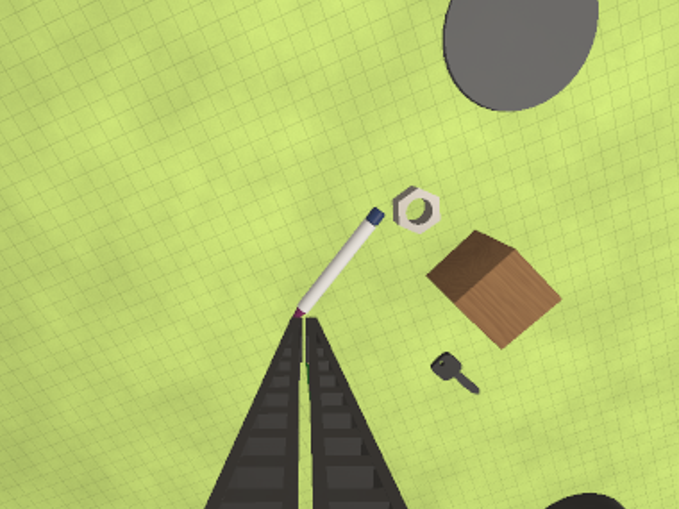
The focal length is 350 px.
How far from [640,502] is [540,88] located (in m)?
0.367

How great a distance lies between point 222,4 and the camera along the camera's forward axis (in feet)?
0.610

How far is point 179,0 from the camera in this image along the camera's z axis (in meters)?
0.182

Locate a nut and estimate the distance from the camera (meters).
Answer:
(427,211), 0.233 meters

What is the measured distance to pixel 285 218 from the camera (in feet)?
0.750

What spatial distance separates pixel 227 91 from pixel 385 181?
0.364ft

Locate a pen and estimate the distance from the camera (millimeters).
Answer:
(338, 261), 233 millimeters

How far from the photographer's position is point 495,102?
0.722 feet

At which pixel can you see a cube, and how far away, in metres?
(494,286), 0.212 metres

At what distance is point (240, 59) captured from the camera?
0.196 meters

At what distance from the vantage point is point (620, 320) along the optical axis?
0.939 feet

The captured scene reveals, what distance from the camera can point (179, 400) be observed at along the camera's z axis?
0.855ft

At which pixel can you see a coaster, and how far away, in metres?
(520, 25), 0.209 metres

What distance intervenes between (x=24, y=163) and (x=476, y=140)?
11.07 inches

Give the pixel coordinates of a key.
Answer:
(452, 370)

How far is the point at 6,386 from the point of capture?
239 mm

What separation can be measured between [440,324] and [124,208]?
231 mm

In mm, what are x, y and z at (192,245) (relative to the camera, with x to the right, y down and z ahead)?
(-99, -6, 226)

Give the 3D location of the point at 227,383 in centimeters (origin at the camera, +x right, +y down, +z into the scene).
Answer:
(-8.5, 9.6, 26.1)
